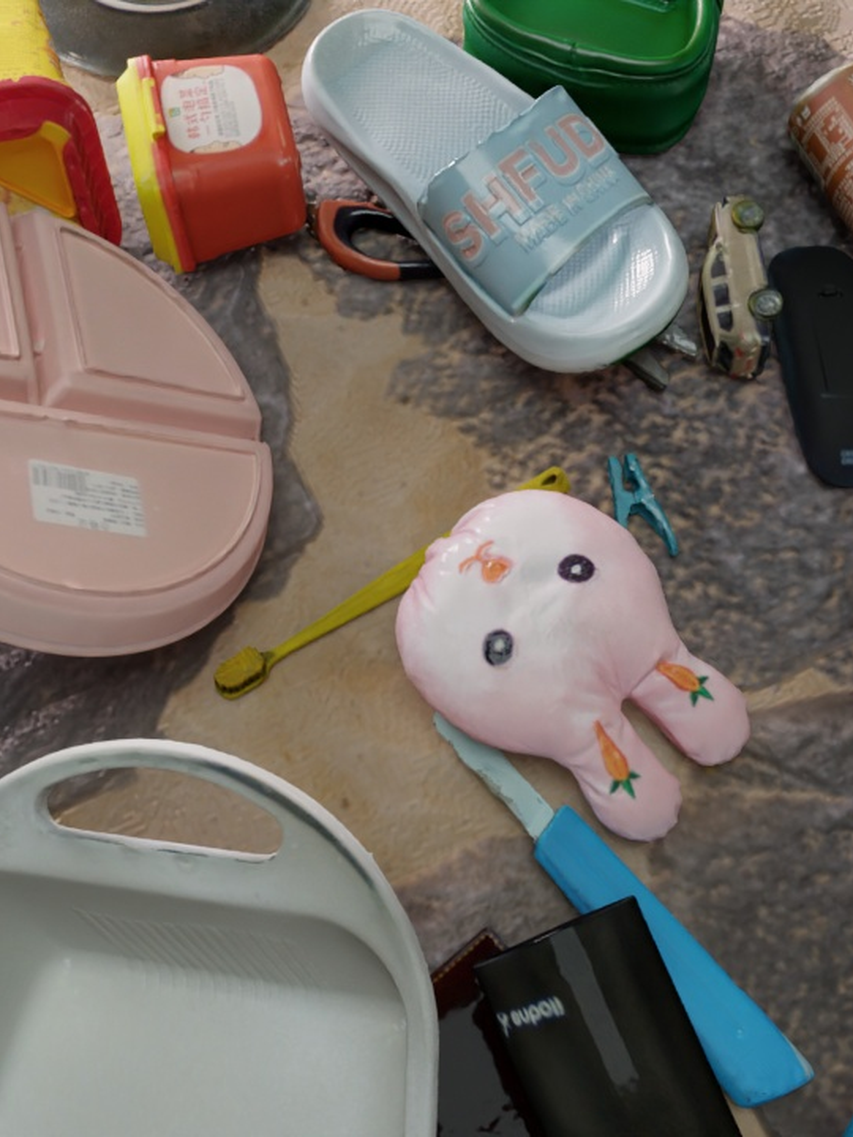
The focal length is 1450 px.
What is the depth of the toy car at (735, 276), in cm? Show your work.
Opposite edges: (728, 197), (748, 380)
True size across the line of sight ≈ 9.0 cm
Size in pixels = sqrt((748 - 728)^2 + (380 - 197)^2) = 184 px
Distance from the camera = focal length * true size / size in pixels = 1450 * 9.0 / 184 = 70.9 cm
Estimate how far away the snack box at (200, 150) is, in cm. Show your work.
Opposite edges: (144, 54), (192, 271)
True size across the line of sight ≈ 10.9 cm
Size in pixels = sqrt((192 - 144)^2 + (271 - 54)^2) = 222 px
Distance from the camera = focal length * true size / size in pixels = 1450 * 10.9 / 222 = 71.2 cm
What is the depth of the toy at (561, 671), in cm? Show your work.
Opposite edges: (425, 551), (734, 758)
True size across the line of sight ≈ 16.1 cm
Size in pixels = sqrt((734 - 425)^2 + (758 - 551)^2) = 372 px
Distance from the camera = focal length * true size / size in pixels = 1450 * 16.1 / 372 = 62.8 cm
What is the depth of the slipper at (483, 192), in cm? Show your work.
Opposite edges: (358, 9), (641, 346)
True size across the line of sight ≈ 21.2 cm
Size in pixels = sqrt((641 - 358)^2 + (346 - 9)^2) = 440 px
Distance from the camera = focal length * true size / size in pixels = 1450 * 21.2 / 440 = 69.9 cm
